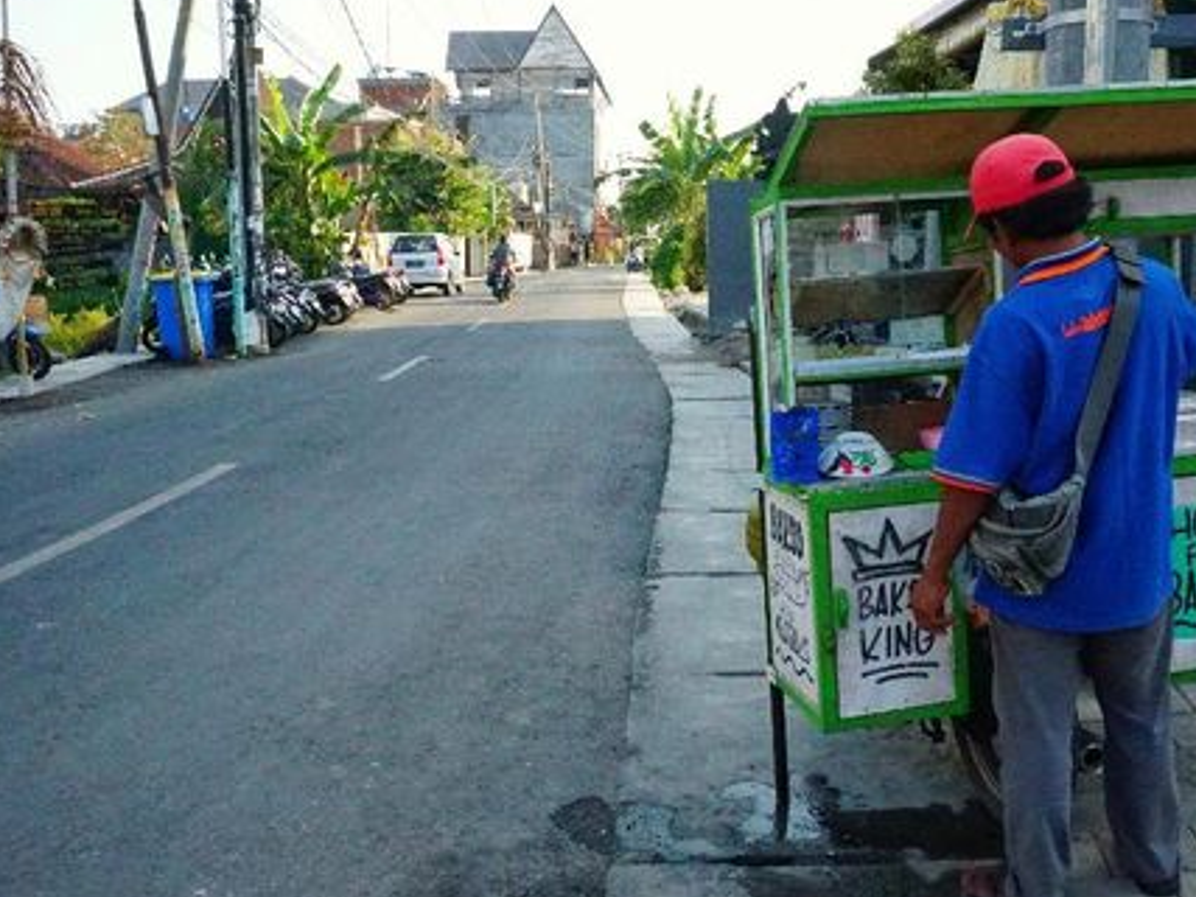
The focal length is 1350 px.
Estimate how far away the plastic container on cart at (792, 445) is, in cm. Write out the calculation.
Endpoints: (794, 406), (794, 484)
Actual size ≈ 21.2 cm
Size in pixels = 484 - 406 = 78 px
Distance from the camera = focal length × actual size / size in pixels = 1350 × 21.2 / 78 = 366.9 cm
